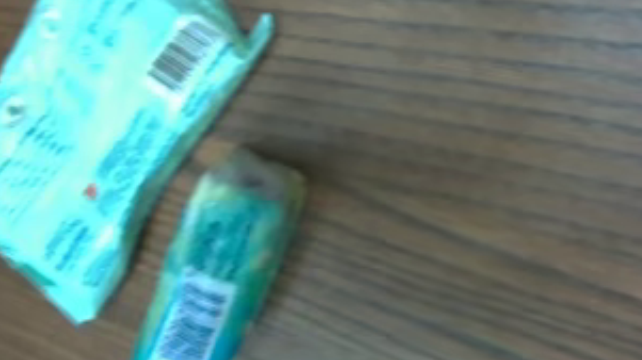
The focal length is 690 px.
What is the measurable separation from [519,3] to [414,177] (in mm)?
61

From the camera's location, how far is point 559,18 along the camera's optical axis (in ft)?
0.69

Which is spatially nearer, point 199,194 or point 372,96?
point 199,194

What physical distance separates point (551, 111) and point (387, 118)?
0.05 meters

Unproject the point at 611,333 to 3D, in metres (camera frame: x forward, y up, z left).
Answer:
(0.219, -0.046, -0.087)

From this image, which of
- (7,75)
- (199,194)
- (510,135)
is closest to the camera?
(199,194)

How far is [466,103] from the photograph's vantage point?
0.22m

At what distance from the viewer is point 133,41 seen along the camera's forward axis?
0.21 meters

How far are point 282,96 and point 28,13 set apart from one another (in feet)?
0.35

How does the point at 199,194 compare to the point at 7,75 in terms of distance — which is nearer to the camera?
the point at 199,194

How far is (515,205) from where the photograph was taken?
22.0 centimetres

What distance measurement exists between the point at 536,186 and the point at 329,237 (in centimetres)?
6.7

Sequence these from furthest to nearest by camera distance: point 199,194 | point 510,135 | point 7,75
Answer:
point 7,75
point 510,135
point 199,194

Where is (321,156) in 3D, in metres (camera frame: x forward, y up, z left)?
(0.233, 0.008, 0.001)

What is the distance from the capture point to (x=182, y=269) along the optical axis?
0.629 ft

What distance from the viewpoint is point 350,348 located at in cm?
24.0

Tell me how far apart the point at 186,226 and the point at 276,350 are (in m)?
0.07

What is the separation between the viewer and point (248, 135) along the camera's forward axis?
0.781ft

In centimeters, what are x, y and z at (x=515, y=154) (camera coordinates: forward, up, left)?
(21.8, 0.8, -5.8)

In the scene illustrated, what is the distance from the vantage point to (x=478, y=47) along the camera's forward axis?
8.49 inches

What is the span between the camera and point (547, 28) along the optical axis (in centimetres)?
21.1

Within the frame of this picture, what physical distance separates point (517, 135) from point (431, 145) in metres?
0.03
